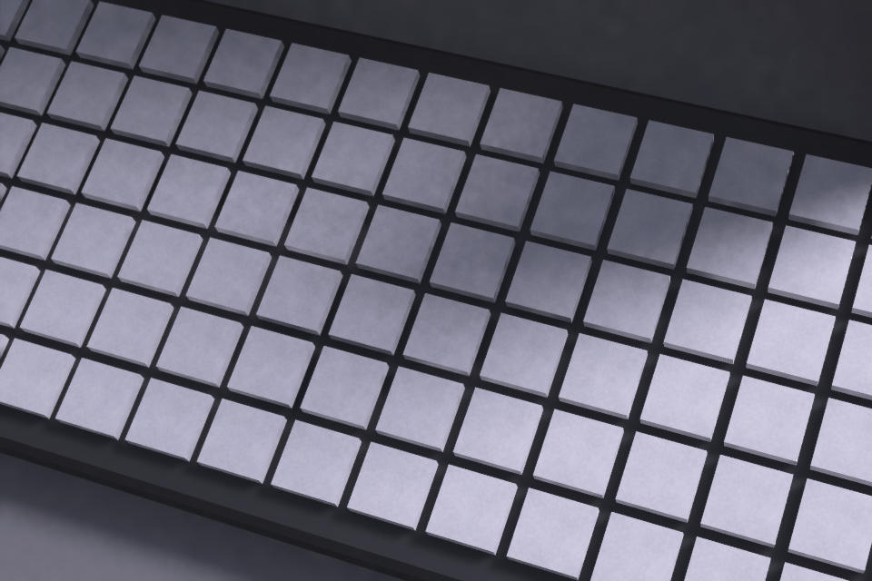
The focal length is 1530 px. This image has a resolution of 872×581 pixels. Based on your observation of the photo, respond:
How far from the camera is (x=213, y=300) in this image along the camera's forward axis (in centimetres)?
36.9

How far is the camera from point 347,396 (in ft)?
1.161

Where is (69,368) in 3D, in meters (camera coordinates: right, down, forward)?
(-0.089, 0.019, 0.371)

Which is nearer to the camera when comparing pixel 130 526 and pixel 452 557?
pixel 452 557

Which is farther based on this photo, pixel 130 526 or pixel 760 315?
pixel 130 526

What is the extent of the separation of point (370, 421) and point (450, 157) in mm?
69

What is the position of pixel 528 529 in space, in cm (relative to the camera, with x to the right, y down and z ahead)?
(2.0, 5.2, 33.5)

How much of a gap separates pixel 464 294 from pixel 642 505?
0.218 feet

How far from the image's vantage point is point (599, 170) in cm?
36.5

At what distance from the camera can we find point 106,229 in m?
0.382

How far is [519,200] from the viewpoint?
36.6 cm

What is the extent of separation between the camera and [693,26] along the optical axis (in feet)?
1.298

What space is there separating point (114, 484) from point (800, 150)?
181 mm

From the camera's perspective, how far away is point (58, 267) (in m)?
0.384

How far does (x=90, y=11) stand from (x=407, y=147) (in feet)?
0.333

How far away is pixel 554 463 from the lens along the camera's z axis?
33.9 cm

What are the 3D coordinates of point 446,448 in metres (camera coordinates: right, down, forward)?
(0.002, 0.036, 0.348)

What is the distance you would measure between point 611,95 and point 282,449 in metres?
0.118

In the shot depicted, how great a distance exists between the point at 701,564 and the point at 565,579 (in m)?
0.030

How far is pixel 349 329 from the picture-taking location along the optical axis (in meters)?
0.360
